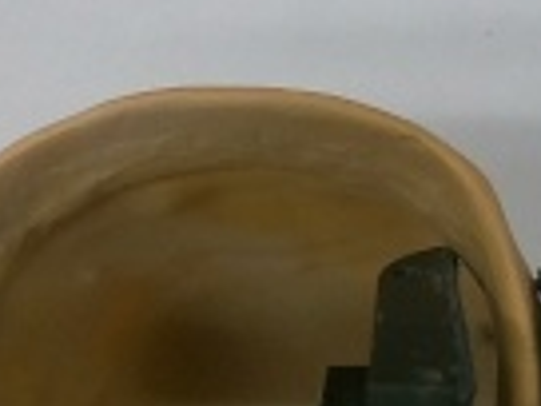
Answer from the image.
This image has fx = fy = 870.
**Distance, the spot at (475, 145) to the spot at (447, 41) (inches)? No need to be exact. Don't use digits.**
one inch

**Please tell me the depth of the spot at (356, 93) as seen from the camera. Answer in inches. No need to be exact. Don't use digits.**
seven inches

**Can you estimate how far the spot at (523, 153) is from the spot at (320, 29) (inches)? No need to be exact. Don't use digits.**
two inches

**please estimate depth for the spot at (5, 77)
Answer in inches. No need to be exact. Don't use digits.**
nine inches

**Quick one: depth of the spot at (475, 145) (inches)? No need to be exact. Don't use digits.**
seven inches

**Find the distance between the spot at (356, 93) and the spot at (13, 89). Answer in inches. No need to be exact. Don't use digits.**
three inches

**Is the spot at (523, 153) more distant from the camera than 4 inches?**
yes

